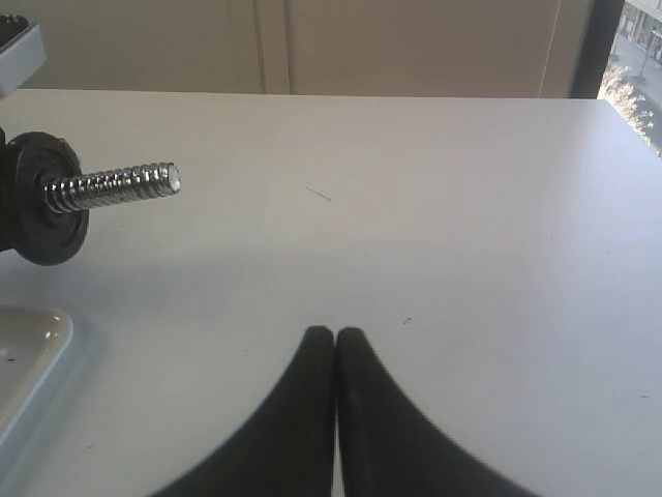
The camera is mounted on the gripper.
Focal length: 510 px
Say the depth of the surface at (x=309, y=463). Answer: 6.6cm
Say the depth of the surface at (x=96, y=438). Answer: 26.1cm
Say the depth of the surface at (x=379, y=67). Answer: 87.6cm
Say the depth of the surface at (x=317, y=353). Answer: 10.2cm
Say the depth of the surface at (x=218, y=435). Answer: 26.2cm
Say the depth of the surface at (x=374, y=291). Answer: 34.9cm
